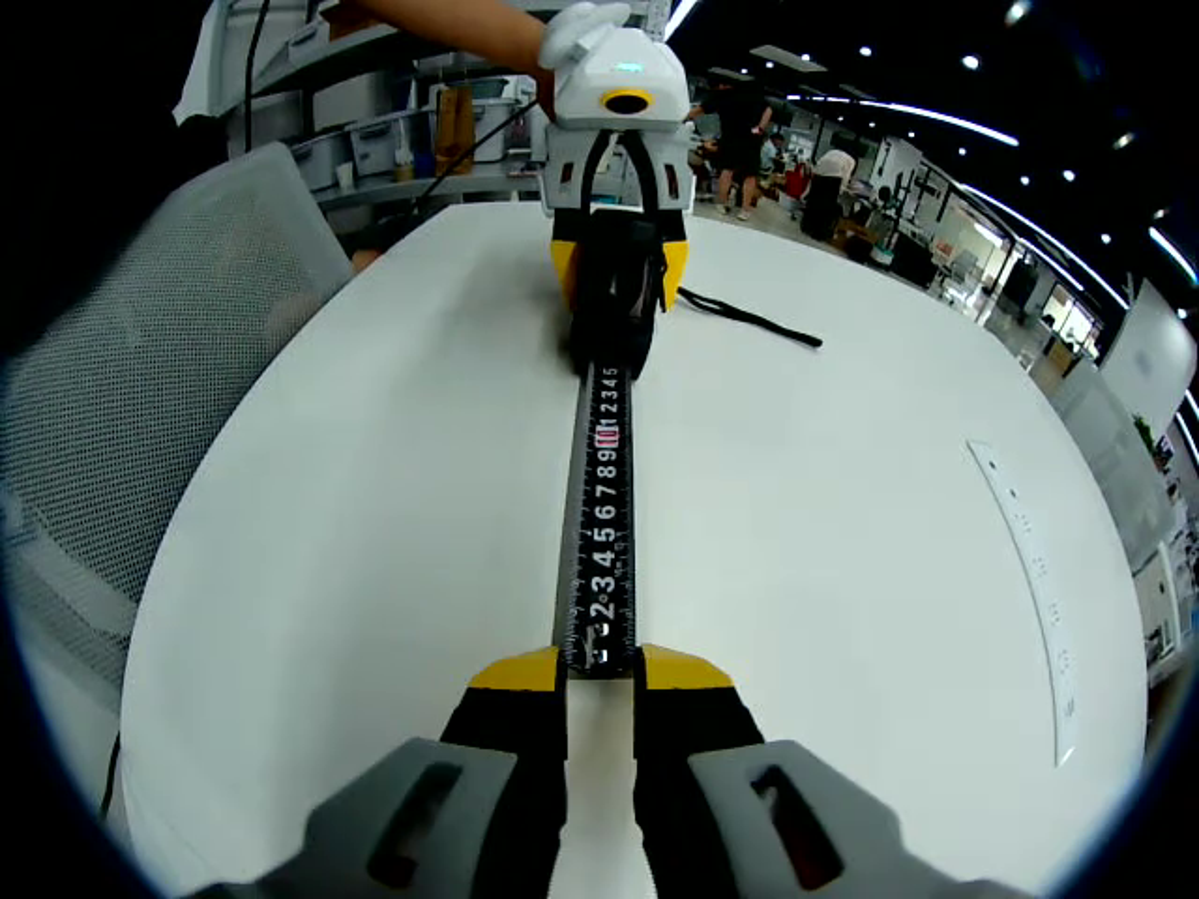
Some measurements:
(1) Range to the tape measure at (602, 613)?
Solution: 0.132 m
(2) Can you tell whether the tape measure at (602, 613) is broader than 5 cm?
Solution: no
